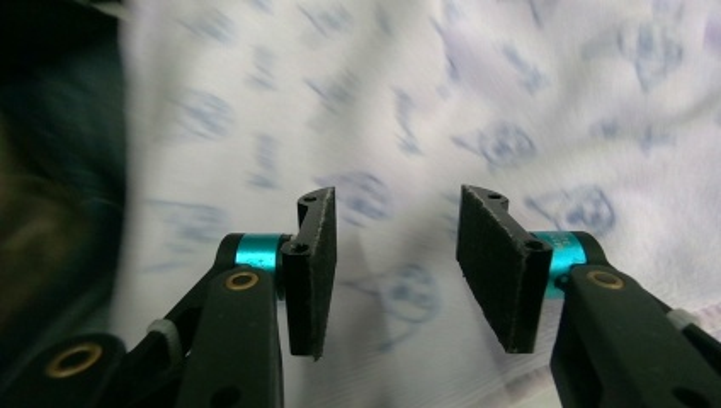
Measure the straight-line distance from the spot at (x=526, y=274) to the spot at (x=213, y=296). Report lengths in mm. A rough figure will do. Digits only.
59
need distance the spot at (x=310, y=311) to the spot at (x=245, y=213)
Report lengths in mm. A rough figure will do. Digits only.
102
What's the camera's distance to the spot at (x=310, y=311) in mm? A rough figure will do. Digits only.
78
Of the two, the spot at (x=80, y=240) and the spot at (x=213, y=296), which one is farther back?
spot at (x=80, y=240)
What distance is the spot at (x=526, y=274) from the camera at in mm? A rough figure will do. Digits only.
72
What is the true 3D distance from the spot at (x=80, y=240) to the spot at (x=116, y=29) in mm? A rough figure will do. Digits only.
191
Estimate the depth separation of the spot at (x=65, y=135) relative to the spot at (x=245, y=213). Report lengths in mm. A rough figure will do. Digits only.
105
